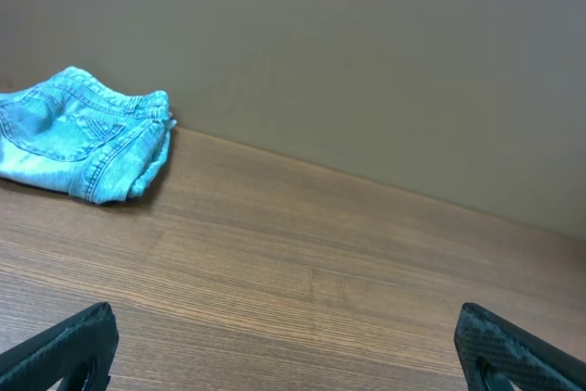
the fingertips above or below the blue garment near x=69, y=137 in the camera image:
Below
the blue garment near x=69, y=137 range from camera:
424 millimetres
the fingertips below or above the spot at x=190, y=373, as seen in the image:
Above
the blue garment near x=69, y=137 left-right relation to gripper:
Left
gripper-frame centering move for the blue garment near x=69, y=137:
Left 267 millimetres; down 50 millimetres
